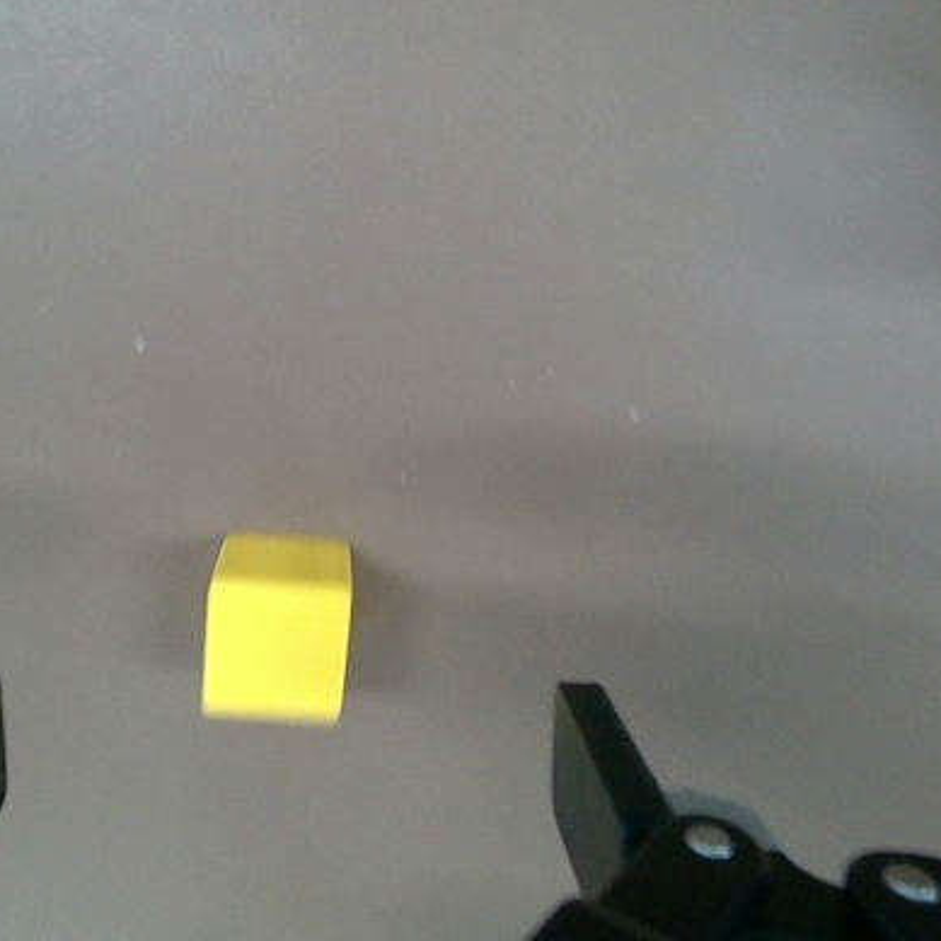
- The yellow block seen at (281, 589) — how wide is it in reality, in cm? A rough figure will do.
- The yellow block seen at (281, 589): about 5 cm.
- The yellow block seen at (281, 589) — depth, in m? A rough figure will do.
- Estimated at 0.32 m.
